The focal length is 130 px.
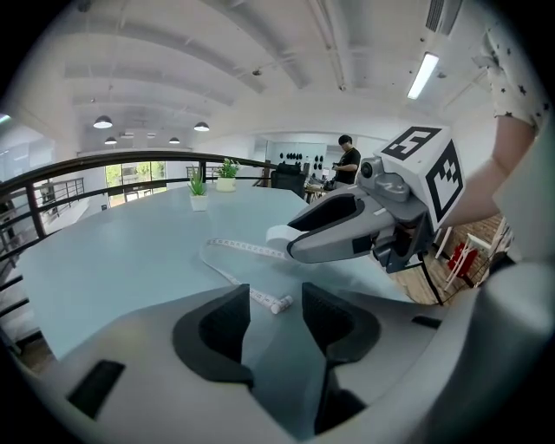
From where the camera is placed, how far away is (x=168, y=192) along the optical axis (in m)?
0.558

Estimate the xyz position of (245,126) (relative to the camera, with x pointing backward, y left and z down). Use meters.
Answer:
(-3.932, 1.121, -3.342)

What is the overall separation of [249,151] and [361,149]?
11.727 feet

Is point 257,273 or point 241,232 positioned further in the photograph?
point 241,232

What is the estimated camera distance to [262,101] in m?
3.418

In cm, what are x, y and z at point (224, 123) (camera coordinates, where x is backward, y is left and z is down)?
(-422.2, 210.2, -384.1)

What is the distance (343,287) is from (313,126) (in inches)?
162.01

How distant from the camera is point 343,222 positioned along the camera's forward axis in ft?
0.358

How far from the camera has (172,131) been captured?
4.036m

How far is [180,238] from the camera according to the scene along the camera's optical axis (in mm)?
214

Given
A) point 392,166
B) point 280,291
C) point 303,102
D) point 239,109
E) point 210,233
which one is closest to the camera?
point 392,166

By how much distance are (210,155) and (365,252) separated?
140.2 centimetres

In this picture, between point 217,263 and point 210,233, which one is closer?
point 217,263

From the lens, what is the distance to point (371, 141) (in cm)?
257.4

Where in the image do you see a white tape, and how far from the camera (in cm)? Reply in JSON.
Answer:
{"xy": [239, 246], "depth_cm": 22.1}

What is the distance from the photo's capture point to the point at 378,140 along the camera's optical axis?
2487mm

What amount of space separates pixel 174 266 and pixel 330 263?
23.8 centimetres

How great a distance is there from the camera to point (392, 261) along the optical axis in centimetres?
10.9
